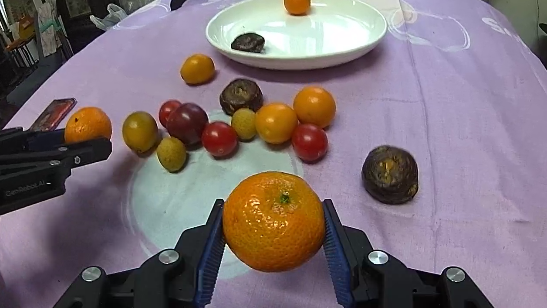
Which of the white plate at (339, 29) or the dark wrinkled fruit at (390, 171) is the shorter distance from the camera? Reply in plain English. In the comparison between the white plate at (339, 29) and the dark wrinkled fruit at (390, 171), the closer to the camera is the dark wrinkled fruit.
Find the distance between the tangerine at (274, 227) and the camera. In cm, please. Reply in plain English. In camera coordinates, the tangerine at (274, 227) has a depth of 9.3 centimetres.
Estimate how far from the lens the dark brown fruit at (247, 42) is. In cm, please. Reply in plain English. Seen from the camera, the dark brown fruit at (247, 42) lies at a depth of 31.7 centimetres.
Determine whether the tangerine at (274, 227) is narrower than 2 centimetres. no
